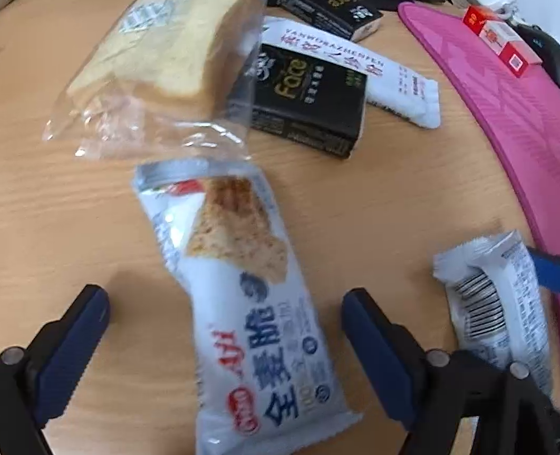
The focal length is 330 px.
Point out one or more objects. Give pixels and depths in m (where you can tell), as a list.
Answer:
- barcode packet [492,316]
- wooden desk [6,219]: 0.111 m
- pink mat [544,136]
- red box [500,41]
- long white packet [386,72]: 0.173 m
- white cracker packet [242,305]: 0.090 m

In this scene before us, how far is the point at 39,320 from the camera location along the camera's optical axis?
100 mm

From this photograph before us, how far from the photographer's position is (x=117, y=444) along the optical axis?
9.0 cm

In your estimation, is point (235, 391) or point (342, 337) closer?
point (235, 391)

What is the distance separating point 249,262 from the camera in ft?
0.32

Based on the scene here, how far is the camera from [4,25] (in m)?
0.16

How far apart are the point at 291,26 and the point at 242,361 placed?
0.19 meters

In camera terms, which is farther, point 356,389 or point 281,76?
point 281,76

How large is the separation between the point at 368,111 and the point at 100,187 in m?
0.15

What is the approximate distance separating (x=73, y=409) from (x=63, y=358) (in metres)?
0.04

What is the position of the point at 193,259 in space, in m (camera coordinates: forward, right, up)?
(0.094, -0.026, -0.010)

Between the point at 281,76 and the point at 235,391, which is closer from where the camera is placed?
the point at 235,391

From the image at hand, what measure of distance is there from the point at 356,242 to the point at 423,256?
0.117ft

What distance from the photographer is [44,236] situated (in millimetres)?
112

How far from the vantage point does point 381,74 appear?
17.1 centimetres

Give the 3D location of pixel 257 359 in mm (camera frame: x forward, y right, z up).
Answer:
(86, -5, -37)

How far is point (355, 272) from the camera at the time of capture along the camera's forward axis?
13.3 centimetres

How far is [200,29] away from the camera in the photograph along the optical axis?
0.440 feet
